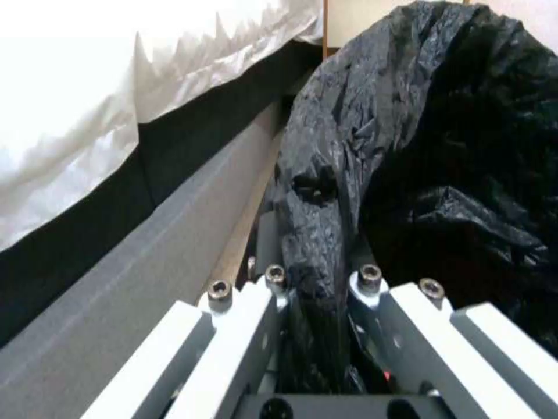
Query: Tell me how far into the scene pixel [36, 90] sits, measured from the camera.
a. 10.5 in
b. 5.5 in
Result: a
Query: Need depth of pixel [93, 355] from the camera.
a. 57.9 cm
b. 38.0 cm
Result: b
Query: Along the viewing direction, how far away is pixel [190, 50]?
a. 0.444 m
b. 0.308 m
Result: a
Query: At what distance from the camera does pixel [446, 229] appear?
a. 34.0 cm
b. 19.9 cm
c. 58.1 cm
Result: b
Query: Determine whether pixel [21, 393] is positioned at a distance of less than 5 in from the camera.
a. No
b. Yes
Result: a
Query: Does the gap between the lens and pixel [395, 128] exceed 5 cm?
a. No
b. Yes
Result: b
